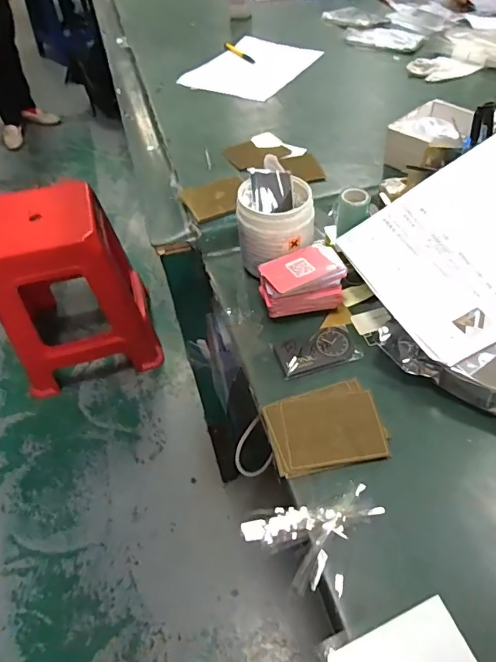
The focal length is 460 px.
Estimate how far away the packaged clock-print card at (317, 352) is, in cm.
52.5
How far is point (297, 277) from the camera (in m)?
0.540
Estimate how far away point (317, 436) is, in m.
0.460
